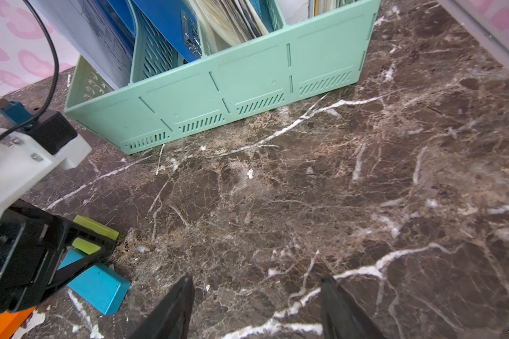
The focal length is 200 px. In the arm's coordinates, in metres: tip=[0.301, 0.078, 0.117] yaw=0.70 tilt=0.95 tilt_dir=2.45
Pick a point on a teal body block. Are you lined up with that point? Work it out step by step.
Teal body block: pixel (100, 286)
Where the gripper would land, going straight down: (283, 284)
Offset right in the picture: about -0.191 m
Offset up in the picture: about -0.004 m
Picture right, in the arm's axes = (cos(yaw), sin(yaw)) = (cos(0.70), sin(0.70)) = (0.765, 0.644)
Picture up, in the arm's axes = (-sin(yaw), cos(yaw)) = (-0.644, 0.765)
Move = offset right * picture right + offset up * picture up = -0.191 * (0.765, 0.644) + (-0.004) * (-0.644, 0.765) = (-0.144, -0.126) m
Goal = tip + move = (0.301, 0.078) + (-0.144, -0.126) = (0.157, -0.048) m
Length of the move = sqrt((-0.144)^2 + (-0.126)^2) = 0.191 m
Lined up (within 0.02 m)? 0.191 >= 0.02, so no
